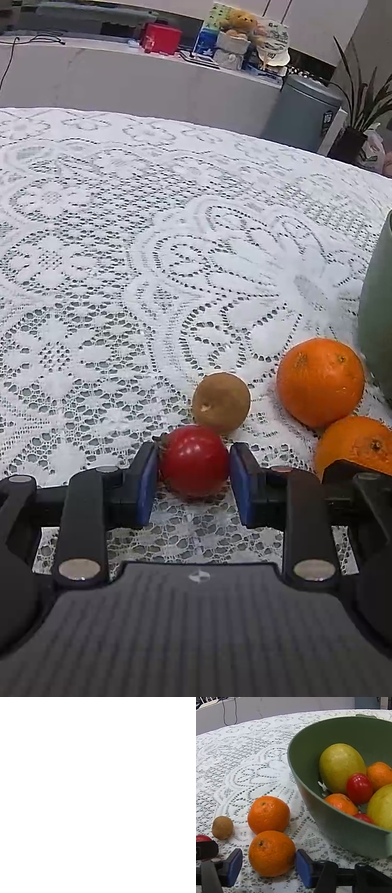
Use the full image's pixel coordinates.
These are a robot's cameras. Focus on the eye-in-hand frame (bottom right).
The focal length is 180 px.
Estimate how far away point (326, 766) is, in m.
0.195
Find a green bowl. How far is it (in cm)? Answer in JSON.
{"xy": [363, 831], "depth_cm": 10.2}
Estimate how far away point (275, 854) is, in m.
0.135
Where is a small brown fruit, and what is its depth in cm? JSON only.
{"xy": [222, 827], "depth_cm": 20.1}
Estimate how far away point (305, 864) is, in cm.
10.5
